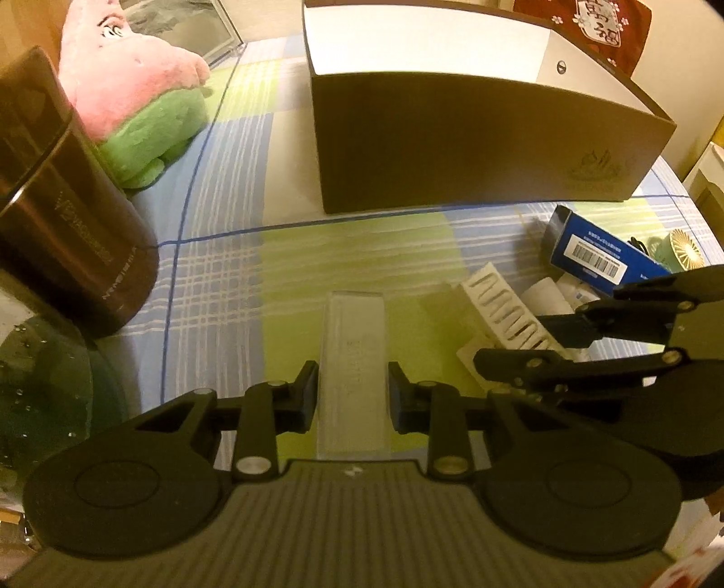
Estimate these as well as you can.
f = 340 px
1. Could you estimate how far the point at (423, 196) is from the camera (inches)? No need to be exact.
10in
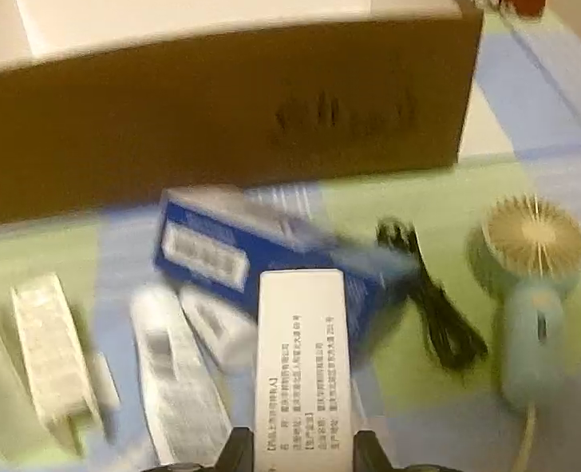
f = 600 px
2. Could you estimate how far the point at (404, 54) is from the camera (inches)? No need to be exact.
13in
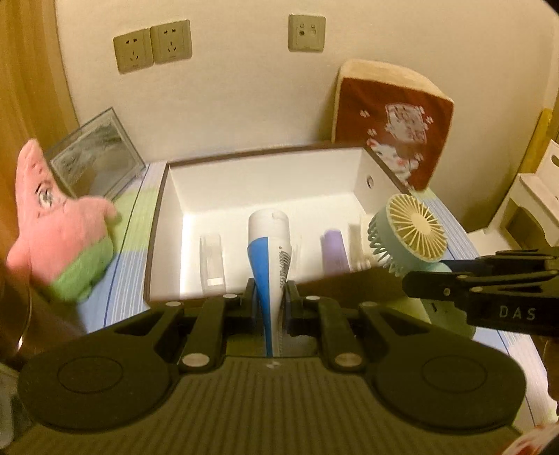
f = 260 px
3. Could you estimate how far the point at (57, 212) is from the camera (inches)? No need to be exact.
11in
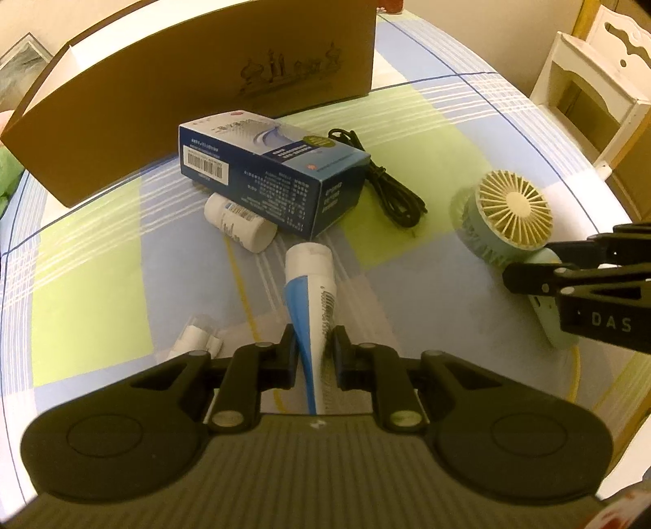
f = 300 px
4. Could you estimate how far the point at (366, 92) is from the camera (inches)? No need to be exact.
11in
